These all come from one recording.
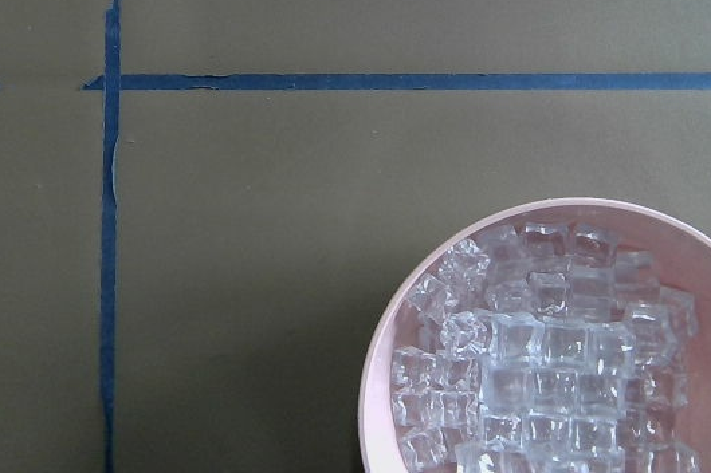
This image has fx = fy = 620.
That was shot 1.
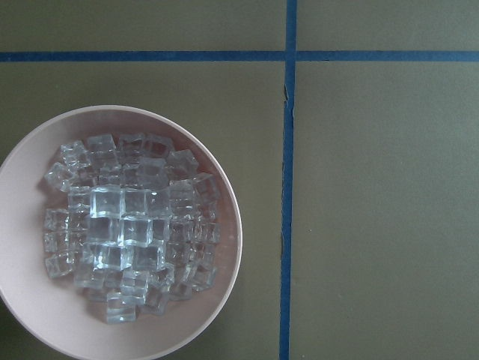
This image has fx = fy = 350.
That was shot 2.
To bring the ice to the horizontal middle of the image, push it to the right.
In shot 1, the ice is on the right.
